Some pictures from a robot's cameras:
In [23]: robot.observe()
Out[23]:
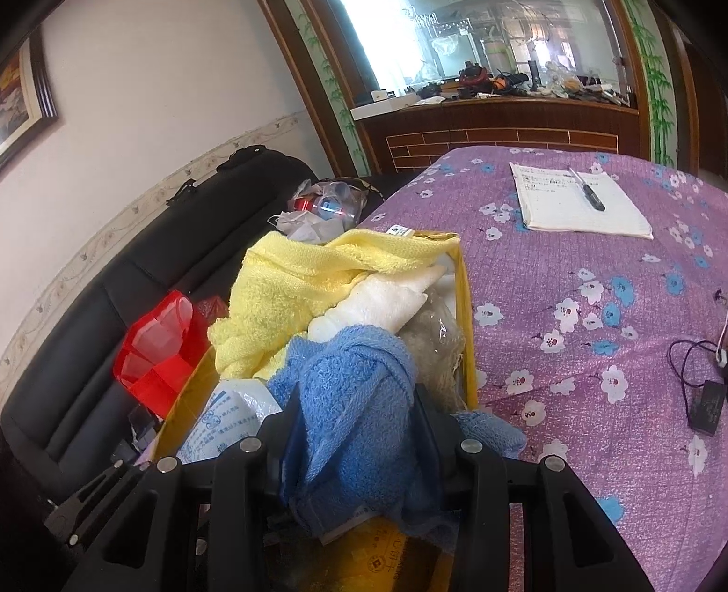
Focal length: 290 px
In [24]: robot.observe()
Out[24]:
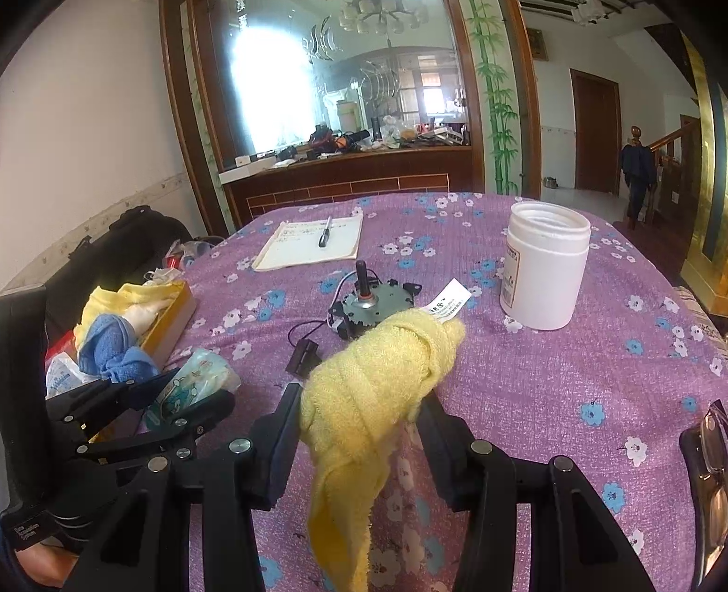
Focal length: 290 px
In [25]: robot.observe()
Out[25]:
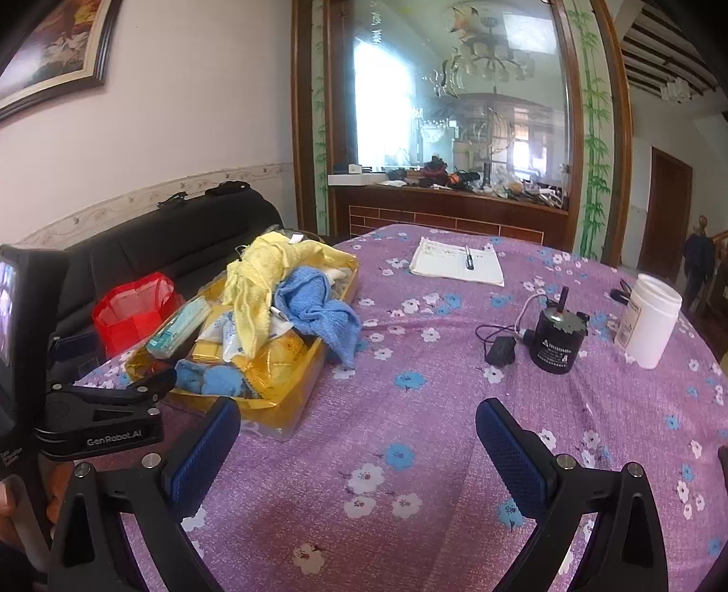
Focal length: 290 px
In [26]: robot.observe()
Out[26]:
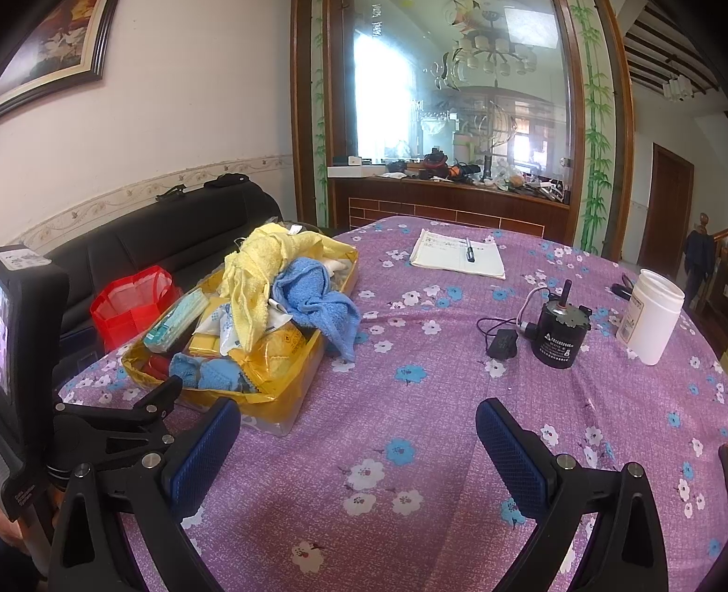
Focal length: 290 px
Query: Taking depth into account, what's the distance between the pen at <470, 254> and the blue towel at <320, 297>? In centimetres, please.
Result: Somewhere around 37.8 cm.
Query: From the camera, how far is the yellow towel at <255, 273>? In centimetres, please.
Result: Roughly 24.1 cm from the viewpoint.
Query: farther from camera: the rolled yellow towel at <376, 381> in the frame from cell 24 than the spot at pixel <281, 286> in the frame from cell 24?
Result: No.
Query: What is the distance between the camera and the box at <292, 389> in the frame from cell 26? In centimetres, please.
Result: Estimated at 19.3 cm.
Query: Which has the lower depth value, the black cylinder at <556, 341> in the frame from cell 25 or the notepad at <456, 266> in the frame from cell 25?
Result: The black cylinder, it seems.
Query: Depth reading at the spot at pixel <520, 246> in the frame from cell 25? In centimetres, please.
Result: 61.7 cm, roughly.
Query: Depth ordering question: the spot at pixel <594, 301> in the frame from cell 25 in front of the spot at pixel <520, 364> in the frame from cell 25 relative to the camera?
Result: No.
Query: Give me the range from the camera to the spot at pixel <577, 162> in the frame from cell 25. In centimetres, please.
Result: 89.4 cm, roughly.
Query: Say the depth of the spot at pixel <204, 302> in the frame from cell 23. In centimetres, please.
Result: Around 78.9 cm.
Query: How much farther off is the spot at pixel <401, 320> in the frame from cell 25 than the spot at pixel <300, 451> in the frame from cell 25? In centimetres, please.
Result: 16.1 cm behind.
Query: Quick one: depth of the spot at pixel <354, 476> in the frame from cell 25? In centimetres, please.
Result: It's 17.2 cm away.
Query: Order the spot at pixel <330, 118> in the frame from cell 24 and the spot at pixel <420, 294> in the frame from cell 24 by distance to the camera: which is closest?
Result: Closer: the spot at pixel <420, 294> in the frame from cell 24
